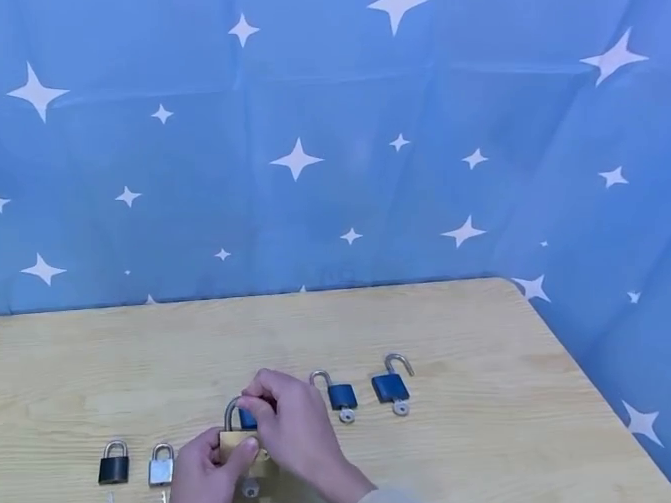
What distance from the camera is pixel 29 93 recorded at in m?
0.427

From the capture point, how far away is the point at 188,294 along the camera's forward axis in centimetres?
69.0

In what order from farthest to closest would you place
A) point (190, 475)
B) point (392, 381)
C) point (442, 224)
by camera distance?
1. point (442, 224)
2. point (392, 381)
3. point (190, 475)

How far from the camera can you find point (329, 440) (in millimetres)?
439

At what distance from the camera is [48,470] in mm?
469

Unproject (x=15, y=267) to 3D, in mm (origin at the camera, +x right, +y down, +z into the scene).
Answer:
(-431, 24, 568)

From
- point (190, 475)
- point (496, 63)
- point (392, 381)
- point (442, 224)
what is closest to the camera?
point (190, 475)

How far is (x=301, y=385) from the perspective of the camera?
0.455 m

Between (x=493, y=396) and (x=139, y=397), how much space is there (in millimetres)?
443

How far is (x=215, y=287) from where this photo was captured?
69.5 cm

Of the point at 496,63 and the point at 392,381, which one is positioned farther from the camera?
the point at 392,381

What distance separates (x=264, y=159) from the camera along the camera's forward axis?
0.575m

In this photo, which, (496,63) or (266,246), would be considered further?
(266,246)

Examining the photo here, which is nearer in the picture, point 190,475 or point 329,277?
point 190,475

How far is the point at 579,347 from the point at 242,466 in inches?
20.21

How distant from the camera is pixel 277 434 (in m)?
0.433

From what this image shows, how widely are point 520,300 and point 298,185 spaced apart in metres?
0.402

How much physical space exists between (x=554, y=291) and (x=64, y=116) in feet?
2.323

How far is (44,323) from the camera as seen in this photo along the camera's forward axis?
24.71 inches

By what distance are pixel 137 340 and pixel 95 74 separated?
389 millimetres

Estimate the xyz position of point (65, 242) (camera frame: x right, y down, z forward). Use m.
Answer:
(-0.355, -0.014, 0.569)

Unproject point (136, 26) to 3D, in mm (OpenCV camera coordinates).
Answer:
(-190, -242, 429)

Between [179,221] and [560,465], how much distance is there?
1.778ft
